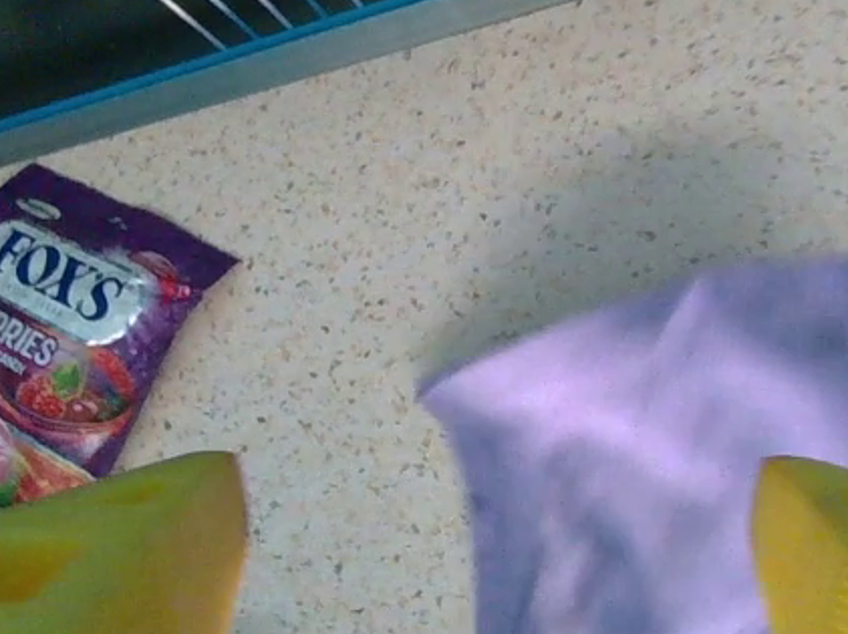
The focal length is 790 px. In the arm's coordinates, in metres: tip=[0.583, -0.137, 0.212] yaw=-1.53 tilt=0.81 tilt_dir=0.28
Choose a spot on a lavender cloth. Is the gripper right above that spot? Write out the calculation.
Lavender cloth: at (613, 437)
Where the gripper would land: (636, 472)
Gap right in the picture ≈ -0.008 m
Gap up in the picture ≈ 0.012 m
Picture right, in the arm's axes = (cos(yaw), sin(yaw)) = (cos(-1.53), sin(-1.53)) = (0.041, -0.999)
Picture up, in the arm's axes = (-sin(yaw), cos(yaw)) = (0.999, 0.041)
Move = gap right × picture right + gap up × picture up = -0.008 × (0.041, -0.999) + 0.012 × (0.999, 0.041) = (0.012, 0.008) m
Target = tip + move = (0.583, -0.137) + (0.012, 0.008) = (0.595, -0.129) m
Distance to move = √(0.012² + 0.008²) = 0.014 m
Lined up (within 0.02 m)? 0.014 < 0.02, so yes
